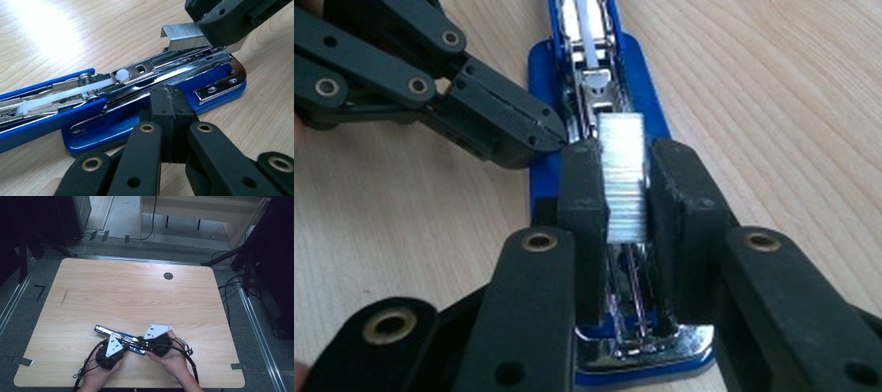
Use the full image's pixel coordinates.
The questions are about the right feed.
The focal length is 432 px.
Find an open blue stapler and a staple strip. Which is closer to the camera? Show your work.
Open blue stapler: pixel (591, 96), depth: about 14.5 cm
Staple strip: pixel (625, 177), depth: about 9.5 cm
Comparison: 9.5 < 14.5
Closer: staple strip
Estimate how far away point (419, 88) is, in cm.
12.1
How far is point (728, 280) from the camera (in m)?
0.066
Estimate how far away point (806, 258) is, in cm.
6.4
